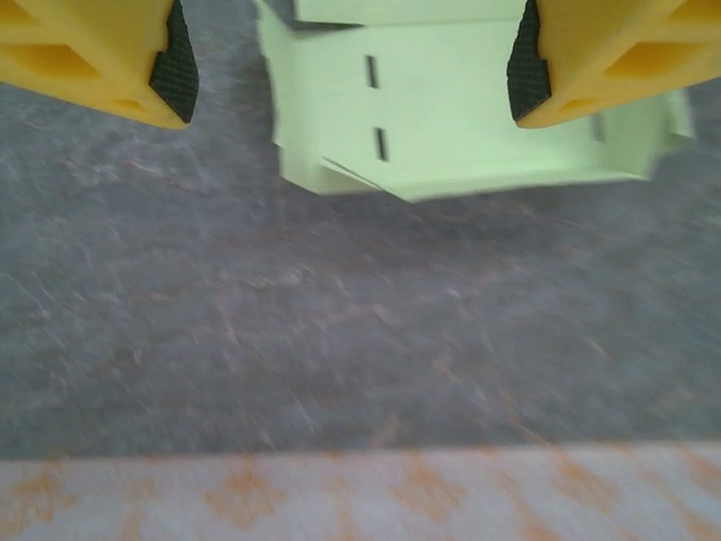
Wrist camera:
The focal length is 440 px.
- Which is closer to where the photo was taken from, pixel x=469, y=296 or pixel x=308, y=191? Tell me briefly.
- pixel x=308, y=191
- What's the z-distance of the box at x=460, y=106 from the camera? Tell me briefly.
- Somewhere near 28.4 cm.
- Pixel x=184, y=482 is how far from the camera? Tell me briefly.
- Roughly 32.7 cm.
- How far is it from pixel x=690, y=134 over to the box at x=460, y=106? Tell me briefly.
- About 18.6 cm.
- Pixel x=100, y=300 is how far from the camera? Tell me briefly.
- Depth: 29.6 cm.
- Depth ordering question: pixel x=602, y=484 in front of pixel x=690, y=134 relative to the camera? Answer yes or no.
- no
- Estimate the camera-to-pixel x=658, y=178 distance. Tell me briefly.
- The camera is 33.2 cm from pixel x=658, y=178.
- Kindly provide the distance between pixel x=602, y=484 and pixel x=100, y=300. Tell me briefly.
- About 42.8 cm.
